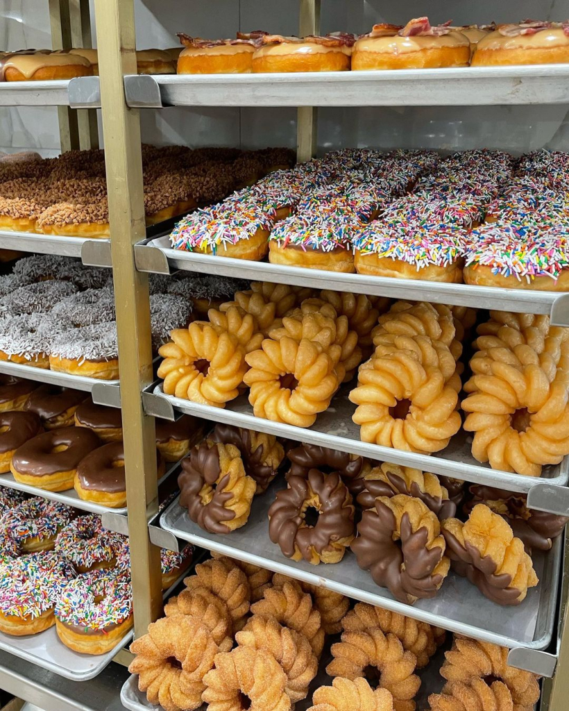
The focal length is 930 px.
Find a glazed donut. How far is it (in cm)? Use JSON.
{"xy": [411, 47], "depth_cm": 78.6}
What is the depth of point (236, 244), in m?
0.894
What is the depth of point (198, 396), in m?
0.952
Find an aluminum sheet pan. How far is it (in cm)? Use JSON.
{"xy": [361, 587], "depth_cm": 94.9}
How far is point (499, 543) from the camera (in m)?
0.905
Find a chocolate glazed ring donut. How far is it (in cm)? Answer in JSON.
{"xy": [325, 525], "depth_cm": 95.9}
